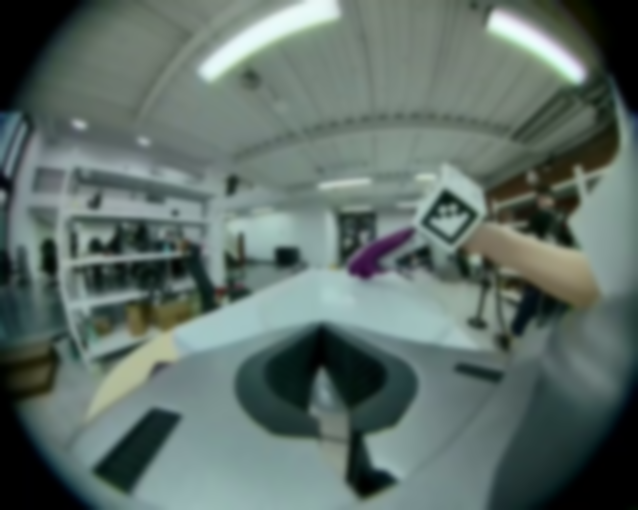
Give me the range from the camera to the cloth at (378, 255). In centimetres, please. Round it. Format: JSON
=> {"estimate_cm": 27}
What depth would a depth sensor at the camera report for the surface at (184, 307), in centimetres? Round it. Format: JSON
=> {"estimate_cm": 139}
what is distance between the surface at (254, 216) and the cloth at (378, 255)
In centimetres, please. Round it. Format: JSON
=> {"estimate_cm": 591}
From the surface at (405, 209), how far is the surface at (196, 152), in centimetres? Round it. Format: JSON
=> {"estimate_cm": 589}
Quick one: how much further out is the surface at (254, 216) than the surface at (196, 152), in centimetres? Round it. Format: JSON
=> {"estimate_cm": 357}
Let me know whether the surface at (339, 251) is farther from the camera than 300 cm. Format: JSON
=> {"estimate": true}
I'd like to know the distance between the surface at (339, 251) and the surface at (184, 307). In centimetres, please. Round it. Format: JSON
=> {"estimate_cm": 475}
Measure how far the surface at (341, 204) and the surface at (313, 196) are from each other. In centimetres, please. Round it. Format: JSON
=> {"estimate_cm": 99}
